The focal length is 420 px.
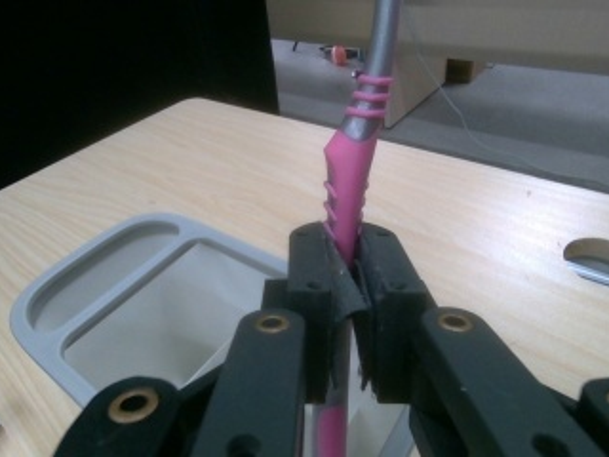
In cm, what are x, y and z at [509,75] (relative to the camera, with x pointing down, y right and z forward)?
(-76.1, 101.5, 205.2)

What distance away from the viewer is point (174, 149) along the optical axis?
1.584 feet

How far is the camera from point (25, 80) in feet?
2.437

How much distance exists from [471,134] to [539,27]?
472 mm

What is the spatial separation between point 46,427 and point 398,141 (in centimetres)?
162.0

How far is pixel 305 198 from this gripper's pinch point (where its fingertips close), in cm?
27.2

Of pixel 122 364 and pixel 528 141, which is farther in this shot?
pixel 528 141

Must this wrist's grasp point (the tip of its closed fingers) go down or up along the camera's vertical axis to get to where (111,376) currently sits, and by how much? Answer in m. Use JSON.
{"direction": "down", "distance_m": 0.052}

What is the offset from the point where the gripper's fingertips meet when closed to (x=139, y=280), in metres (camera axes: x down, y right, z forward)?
(0.014, -0.072, 0.047)

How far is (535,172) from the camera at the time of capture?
1421 millimetres

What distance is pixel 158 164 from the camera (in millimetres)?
458

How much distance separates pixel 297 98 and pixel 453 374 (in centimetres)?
216.3

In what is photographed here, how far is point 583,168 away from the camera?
4.623 feet

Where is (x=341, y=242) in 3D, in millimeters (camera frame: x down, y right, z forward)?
(3, 9, 97)

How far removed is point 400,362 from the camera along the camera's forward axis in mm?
78

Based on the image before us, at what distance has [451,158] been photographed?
0.407 metres

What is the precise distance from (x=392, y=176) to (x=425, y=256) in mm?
110

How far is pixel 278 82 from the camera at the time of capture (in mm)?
2289

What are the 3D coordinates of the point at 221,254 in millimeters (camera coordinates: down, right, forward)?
(11, -35, 173)

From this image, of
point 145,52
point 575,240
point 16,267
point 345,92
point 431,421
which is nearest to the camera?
point 431,421

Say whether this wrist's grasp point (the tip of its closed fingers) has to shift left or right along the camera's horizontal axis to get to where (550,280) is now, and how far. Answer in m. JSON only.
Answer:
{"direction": "right", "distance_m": 0.158}

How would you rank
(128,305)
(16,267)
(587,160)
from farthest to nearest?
(587,160)
(16,267)
(128,305)

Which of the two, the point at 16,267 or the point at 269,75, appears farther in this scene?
the point at 269,75

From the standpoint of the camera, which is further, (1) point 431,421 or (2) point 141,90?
(2) point 141,90

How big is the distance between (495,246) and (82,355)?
276 mm

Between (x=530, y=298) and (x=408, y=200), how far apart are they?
12.8cm

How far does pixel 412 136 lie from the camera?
5.589ft
